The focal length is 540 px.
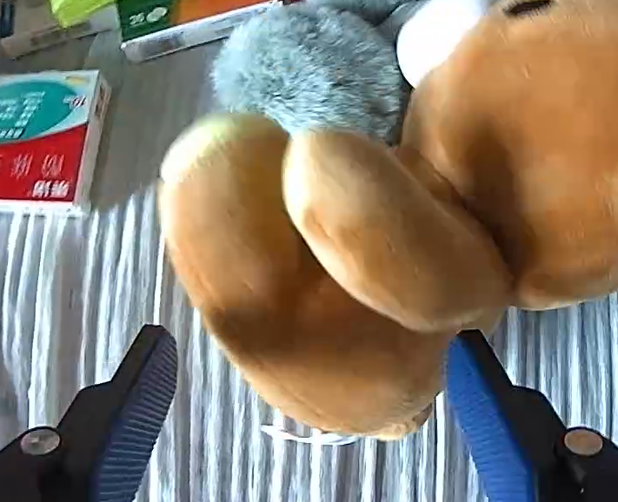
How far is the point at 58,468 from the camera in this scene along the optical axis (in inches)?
2.79

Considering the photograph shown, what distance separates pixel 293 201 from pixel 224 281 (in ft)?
0.082

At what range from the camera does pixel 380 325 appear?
115 mm

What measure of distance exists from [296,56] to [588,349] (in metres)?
0.175

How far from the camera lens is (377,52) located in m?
0.170

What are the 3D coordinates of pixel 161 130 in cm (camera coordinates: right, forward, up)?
(-6.8, 23.5, 5.4)

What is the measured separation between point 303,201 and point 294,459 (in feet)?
0.435

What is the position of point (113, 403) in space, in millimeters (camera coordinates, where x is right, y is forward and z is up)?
(-33, 85, -27)

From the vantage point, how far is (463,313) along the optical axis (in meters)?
0.107

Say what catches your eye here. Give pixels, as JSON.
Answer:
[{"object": "brown plush bear", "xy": [448, 204]}]

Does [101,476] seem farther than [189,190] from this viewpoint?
No

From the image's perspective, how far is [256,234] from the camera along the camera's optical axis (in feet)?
0.349

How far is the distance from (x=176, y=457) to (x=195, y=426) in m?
0.015

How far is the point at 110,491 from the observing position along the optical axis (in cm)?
7.4

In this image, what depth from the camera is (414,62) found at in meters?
0.171

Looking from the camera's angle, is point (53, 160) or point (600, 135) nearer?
point (600, 135)

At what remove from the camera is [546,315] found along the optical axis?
0.218 m

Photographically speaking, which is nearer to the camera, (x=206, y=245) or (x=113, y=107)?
(x=206, y=245)
